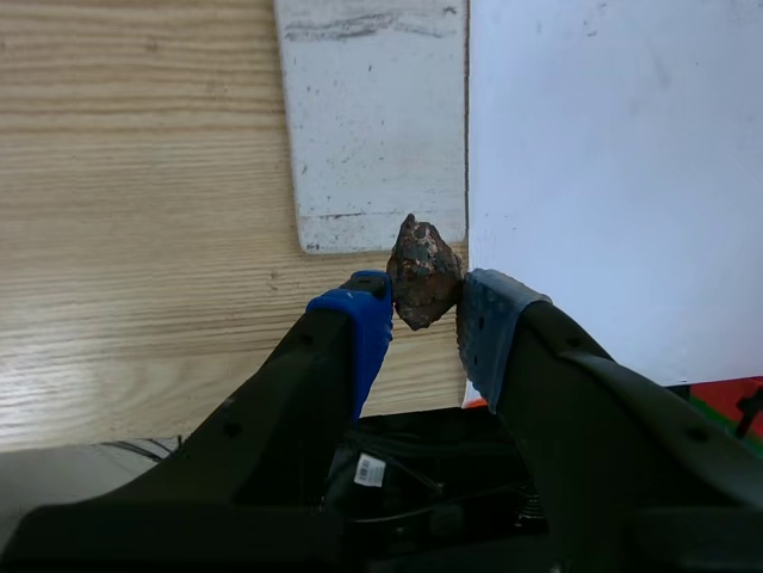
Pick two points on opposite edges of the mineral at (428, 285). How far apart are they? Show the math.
True size ≈ 2.5 cm
Endpoints: (395, 244), (448, 310)
Size in the image = sqrt((448 - 395)^2 + (310 - 244)^2) = 85 px
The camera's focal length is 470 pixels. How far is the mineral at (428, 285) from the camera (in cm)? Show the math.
Distance = focal length * true size / size in the image = 470 * 2.5 / 85 = 13.8 cm
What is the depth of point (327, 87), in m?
0.151
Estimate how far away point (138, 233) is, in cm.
16.7
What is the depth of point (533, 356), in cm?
10.5
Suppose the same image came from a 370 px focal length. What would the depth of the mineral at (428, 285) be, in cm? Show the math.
Distance = focal length * true size / size in the image = 370 * 2.5 / 85 = 10.9 cm
